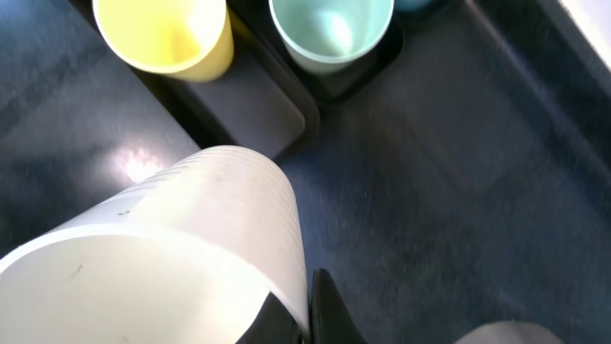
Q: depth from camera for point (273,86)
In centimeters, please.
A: 26.8 cm
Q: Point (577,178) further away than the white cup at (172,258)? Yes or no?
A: yes
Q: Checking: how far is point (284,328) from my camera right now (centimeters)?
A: 6.6 cm
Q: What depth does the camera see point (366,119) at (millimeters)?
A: 273 mm
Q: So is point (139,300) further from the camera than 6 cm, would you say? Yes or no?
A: yes
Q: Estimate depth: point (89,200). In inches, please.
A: 10.6 in
